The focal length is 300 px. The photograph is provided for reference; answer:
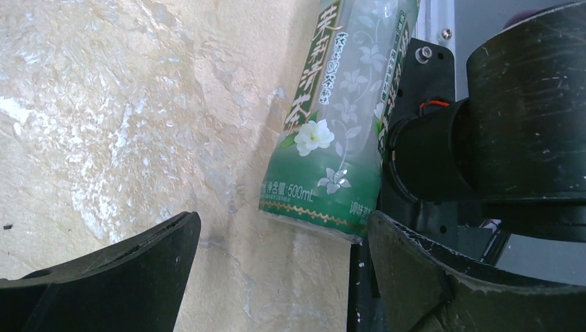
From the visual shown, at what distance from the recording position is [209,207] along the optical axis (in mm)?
184

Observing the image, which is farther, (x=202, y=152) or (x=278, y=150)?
(x=202, y=152)

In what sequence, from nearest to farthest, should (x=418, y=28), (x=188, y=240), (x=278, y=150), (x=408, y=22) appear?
(x=188, y=240), (x=278, y=150), (x=408, y=22), (x=418, y=28)

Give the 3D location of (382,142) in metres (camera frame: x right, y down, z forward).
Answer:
(0.046, -0.015, 0.161)

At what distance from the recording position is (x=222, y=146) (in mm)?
191

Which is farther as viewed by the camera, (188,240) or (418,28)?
(418,28)

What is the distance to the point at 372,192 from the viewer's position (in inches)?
5.93

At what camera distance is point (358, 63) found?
16.1 centimetres

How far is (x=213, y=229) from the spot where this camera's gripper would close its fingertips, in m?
0.058

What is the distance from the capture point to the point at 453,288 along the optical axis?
69mm

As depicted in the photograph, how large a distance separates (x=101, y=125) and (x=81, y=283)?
13.2 cm

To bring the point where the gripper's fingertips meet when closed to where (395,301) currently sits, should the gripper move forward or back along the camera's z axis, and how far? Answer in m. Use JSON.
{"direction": "back", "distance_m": 0.041}

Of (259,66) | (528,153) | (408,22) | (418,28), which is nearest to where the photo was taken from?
(528,153)

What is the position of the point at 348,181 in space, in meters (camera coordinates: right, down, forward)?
(0.025, 0.006, 0.143)

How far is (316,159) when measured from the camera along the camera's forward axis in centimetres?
14.5

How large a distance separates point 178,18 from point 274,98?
0.080 meters

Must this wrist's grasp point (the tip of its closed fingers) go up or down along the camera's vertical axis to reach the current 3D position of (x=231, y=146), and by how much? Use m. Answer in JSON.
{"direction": "up", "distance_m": 0.039}

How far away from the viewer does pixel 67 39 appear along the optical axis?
16.9 cm

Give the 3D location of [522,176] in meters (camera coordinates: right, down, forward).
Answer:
(0.083, 0.003, 0.109)

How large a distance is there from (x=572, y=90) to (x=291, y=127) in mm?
114

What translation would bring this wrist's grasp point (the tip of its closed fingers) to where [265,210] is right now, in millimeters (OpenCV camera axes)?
(-9, -3, 5)

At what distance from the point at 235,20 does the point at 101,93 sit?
3.85 inches

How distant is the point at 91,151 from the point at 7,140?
0.038m

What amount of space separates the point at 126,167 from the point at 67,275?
11.3 centimetres

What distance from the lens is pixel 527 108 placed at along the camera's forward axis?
108 millimetres

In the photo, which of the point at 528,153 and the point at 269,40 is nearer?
the point at 528,153

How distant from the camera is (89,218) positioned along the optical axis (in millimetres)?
162
